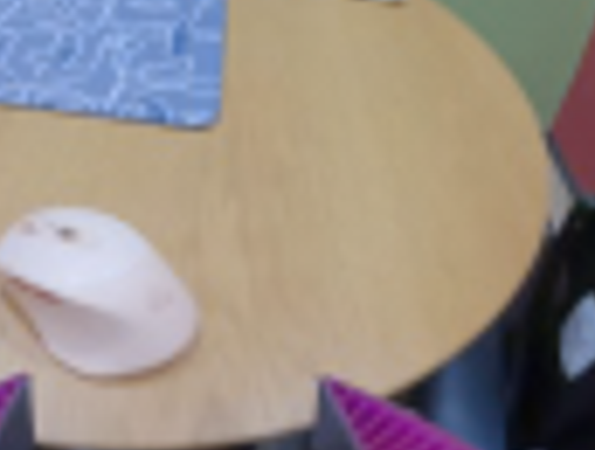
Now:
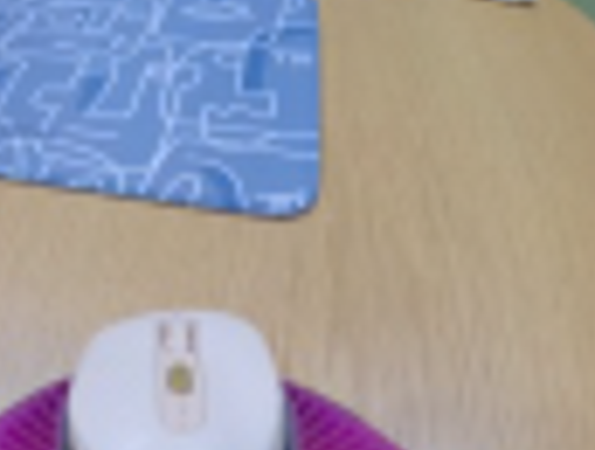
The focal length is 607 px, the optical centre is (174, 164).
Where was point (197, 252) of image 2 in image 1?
[141, 146]
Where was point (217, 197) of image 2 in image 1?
[154, 115]
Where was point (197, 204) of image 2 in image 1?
[141, 119]
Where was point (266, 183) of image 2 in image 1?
[186, 108]
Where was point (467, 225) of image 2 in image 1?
[320, 137]
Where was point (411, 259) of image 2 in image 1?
[279, 154]
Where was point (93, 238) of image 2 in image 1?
[75, 138]
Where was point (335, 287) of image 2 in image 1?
[228, 166]
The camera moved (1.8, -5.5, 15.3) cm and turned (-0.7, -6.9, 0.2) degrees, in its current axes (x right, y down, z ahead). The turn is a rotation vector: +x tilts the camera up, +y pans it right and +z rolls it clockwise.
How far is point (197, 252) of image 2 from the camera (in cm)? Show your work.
In image 1: (141, 146)
Lens distortion: small
Corrected for the turn = (141, 146) rotated by (0.7, 6.9, -0.2) degrees = (214, 139)
Parallax in y = 139 − 252 = -113 px
Pixels from centre = 139 − 164 = -25 px
Depth = (focal length × move down − pixels from centre × move ahead) ÷ parallax = (607 × (-5.5) − (-25) × 15.3) ÷ (-113) = (-3338.5 − (-382.5)) ÷ (-113) = -2956 ÷ (-113) = 26.2 cm
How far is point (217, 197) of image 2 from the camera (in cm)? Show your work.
In image 1: (154, 115)
Lens distortion: small
Corrected for the turn = (154, 115) rotated by (0.7, 6.9, -0.2) degrees = (227, 107)
Parallax in y = 107 − 197 = -90 px
Pixels from centre = 107 − 164 = -57 px
Depth = (focal length × move down − pixels from centre × move ahead) ÷ parallax = (607 × (-5.5) − (-57) × 15.3) ÷ (-90) = (-3338.5 − (-872.1)) ÷ (-90) = -2466.4 ÷ (-90) = 27.4 cm
